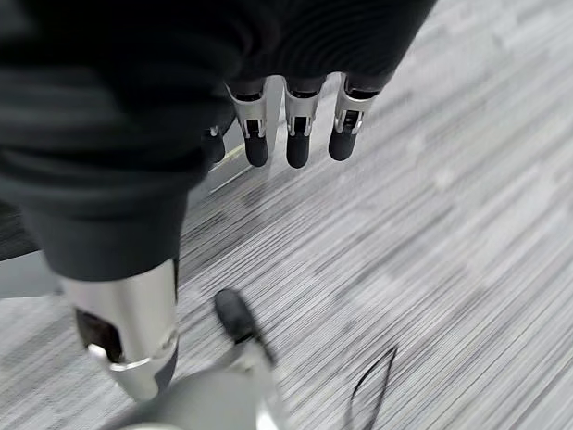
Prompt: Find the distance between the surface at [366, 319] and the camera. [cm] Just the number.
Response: 61.5

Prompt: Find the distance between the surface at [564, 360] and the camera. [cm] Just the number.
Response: 65.0

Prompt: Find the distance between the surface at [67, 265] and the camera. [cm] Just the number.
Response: 5.8

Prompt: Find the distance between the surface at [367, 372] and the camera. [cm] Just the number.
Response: 59.3

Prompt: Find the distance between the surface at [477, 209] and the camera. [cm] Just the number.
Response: 69.9

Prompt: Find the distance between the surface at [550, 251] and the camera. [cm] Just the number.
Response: 69.8

